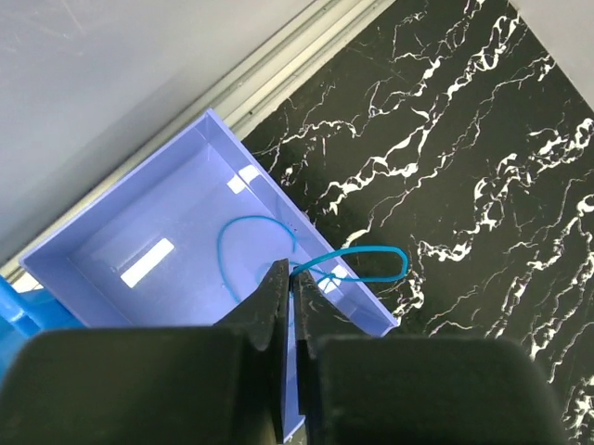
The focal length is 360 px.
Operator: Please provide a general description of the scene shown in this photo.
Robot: A dark two-fingered gripper is positioned above a lilac-blue bin, with a thin blue cable looping near its fingertips. The bin rests on a black surface with white marble-like veining. A pale, smooth surface with a ridged edge occupies the upper left, and part of a bright blue object appears at the left edge.
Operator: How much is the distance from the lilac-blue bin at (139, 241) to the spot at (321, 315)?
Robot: roughly 0.268 meters
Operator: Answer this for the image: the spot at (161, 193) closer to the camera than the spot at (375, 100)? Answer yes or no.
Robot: yes
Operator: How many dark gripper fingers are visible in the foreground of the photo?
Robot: Two fingers
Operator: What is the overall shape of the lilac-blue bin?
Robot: Rectangular
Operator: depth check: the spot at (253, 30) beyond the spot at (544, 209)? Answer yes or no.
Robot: no
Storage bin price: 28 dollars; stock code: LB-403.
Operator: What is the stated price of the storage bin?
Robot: 28 dollars
